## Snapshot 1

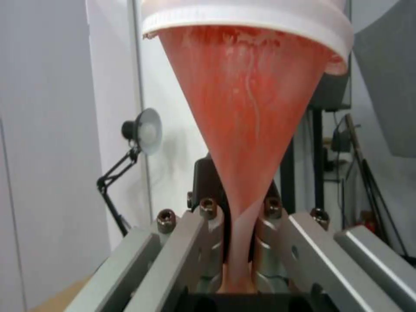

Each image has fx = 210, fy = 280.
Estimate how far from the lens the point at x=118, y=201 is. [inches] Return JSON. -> {"answer_in": 43.3}
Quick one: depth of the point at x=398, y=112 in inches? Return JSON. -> {"answer_in": 52.3}
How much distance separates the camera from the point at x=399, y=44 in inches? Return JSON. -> {"answer_in": 43.1}
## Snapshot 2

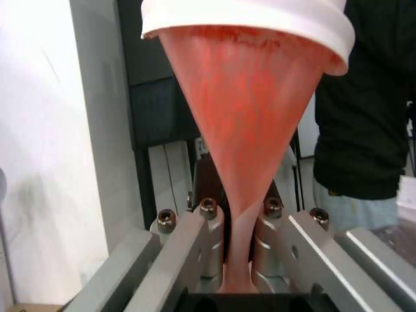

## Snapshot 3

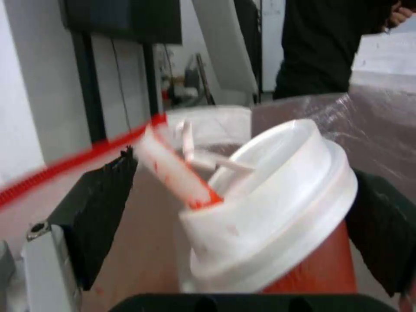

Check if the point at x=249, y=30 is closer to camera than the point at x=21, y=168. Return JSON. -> {"answer": false}
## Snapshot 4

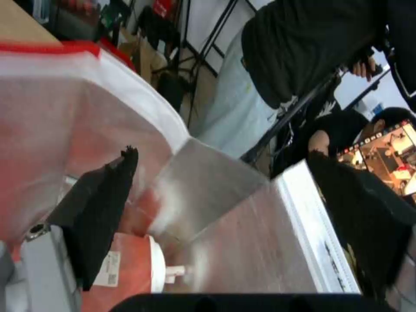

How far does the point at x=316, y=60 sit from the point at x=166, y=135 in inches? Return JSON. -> {"answer_in": 30.0}
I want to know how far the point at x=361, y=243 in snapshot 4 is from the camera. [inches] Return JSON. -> {"answer_in": 3.6}
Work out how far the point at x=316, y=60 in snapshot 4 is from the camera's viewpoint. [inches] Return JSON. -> {"answer_in": 30.2}
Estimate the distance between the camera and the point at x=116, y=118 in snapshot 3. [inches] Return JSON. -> {"answer_in": 36.0}
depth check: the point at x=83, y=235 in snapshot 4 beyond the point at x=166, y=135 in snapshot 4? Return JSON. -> {"answer": false}
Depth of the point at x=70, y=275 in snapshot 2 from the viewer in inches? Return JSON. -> {"answer_in": 31.1}
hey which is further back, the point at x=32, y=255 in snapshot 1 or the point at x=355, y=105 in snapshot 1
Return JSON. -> {"answer": "point at x=355, y=105 in snapshot 1"}
